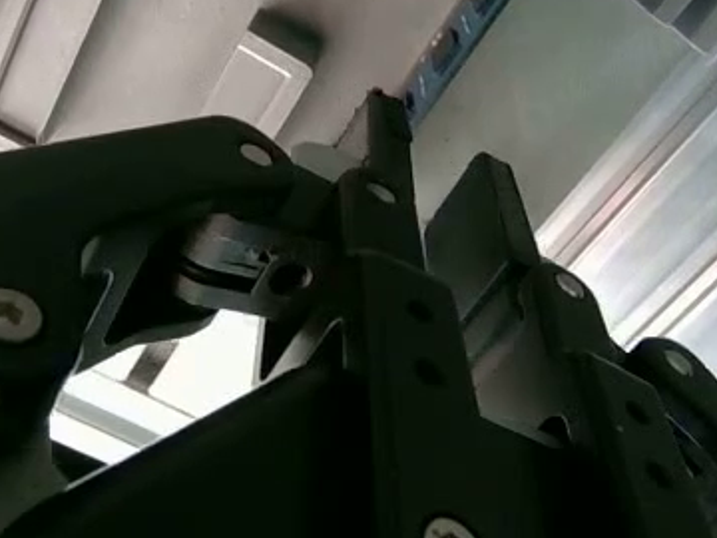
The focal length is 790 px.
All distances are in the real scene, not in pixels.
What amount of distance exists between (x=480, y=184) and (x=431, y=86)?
0.040m

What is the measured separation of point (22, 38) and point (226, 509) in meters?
0.142

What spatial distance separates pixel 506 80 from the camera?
18.5 centimetres

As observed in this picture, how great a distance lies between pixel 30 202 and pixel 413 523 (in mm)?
53

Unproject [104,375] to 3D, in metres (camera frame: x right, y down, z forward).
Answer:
(-0.079, 0.033, 0.250)

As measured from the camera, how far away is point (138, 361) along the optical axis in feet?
0.818

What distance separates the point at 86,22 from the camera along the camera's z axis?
172 millimetres

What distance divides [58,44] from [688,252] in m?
0.170

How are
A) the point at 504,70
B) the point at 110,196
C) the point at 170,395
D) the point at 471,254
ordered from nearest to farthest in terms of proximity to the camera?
the point at 110,196 → the point at 471,254 → the point at 504,70 → the point at 170,395

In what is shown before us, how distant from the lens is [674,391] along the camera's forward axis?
0.118 m

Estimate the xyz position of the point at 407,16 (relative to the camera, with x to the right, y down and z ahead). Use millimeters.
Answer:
(11, -57, 177)

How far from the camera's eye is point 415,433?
0.078 meters

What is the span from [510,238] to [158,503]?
0.083 meters

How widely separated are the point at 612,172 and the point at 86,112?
0.134m

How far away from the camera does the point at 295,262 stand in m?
0.113

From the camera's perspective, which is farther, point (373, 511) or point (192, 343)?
point (192, 343)

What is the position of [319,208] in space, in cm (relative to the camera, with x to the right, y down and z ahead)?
(-0.6, -0.9, 11.8)

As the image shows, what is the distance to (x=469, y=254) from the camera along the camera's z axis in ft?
0.470

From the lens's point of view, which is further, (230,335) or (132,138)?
(230,335)

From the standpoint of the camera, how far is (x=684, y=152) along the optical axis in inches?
7.86

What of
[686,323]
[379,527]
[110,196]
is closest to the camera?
[379,527]

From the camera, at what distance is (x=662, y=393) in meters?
0.118
